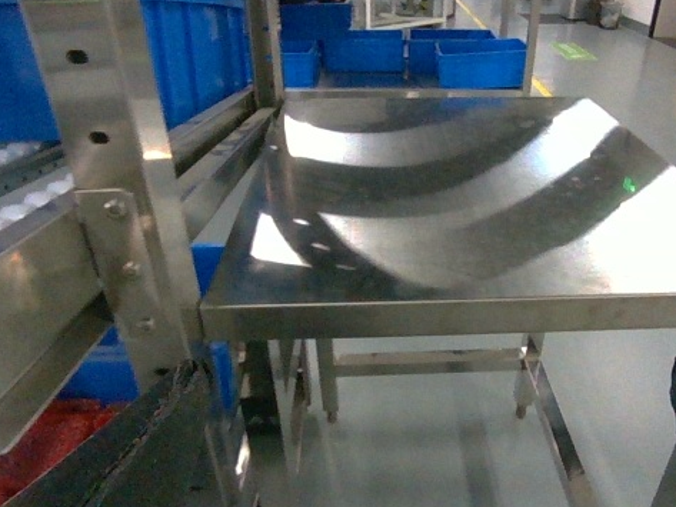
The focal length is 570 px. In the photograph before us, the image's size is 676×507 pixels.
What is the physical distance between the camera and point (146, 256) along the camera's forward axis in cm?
41.3

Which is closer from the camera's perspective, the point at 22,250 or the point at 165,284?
the point at 22,250

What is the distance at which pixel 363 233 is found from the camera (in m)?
0.582

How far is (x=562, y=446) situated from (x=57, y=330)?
974 mm

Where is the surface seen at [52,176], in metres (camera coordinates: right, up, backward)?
(-0.352, 0.095, -0.740)

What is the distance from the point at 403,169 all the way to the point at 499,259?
0.242m

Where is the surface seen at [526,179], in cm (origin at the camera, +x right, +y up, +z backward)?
(23.0, 9.1, -68.7)

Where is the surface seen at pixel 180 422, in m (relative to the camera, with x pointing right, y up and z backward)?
(-0.024, -0.026, -0.089)

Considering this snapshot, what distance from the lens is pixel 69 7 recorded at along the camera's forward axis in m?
0.328

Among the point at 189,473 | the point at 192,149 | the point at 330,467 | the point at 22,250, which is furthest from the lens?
the point at 330,467

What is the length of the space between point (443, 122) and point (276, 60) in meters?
0.307

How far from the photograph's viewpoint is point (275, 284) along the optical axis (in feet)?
1.641

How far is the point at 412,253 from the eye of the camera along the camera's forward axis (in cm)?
54.2

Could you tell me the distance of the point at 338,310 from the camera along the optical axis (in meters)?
0.475

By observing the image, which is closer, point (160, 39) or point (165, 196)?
point (165, 196)

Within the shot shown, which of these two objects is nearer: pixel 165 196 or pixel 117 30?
pixel 117 30

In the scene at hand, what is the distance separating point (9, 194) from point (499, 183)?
0.561 meters

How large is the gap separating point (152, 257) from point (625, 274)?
0.391 metres

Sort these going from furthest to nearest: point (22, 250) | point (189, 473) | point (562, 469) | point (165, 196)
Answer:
1. point (562, 469)
2. point (165, 196)
3. point (22, 250)
4. point (189, 473)

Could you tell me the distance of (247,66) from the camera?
1.082 metres

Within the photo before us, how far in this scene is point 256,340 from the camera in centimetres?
49.1

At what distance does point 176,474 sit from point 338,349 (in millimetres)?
1534

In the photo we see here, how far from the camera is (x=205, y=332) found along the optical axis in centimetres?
48.3
